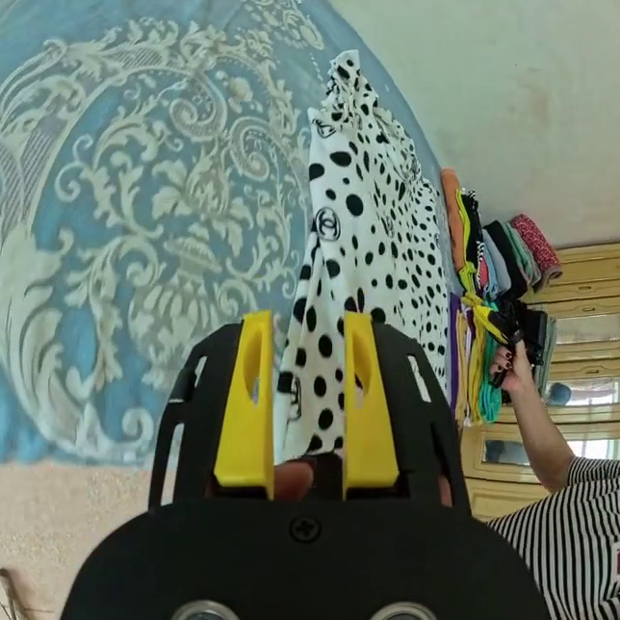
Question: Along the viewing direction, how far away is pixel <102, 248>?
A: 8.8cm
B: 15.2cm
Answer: B

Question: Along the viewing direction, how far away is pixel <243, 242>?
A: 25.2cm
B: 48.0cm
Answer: A

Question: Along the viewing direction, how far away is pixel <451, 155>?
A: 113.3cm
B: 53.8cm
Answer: A

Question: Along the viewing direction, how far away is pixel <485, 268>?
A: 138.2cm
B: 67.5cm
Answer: A

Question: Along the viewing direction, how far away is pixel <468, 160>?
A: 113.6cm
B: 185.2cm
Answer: A

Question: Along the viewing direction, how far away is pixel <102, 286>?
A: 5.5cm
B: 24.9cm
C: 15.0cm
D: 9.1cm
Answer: C

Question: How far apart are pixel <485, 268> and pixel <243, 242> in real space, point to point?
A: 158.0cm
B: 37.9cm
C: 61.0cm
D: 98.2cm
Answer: A

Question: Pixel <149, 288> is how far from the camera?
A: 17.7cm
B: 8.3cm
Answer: A

